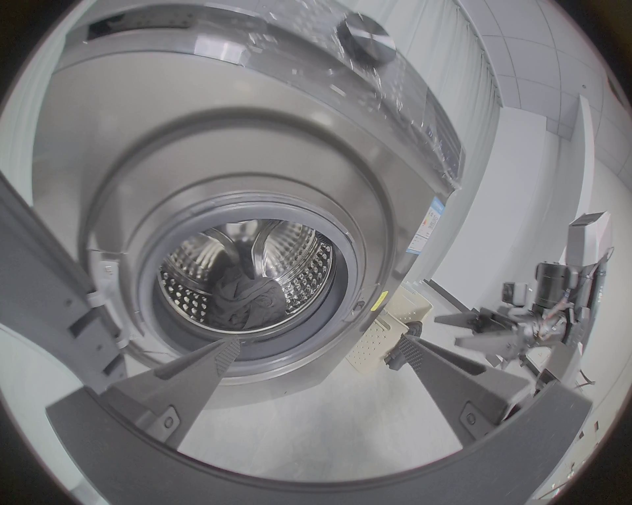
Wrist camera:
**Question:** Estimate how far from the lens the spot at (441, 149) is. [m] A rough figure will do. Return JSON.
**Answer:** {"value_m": 0.19}

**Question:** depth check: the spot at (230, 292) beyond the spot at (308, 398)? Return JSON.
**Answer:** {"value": false}

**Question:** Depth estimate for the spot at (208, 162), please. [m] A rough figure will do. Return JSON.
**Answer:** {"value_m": 0.11}

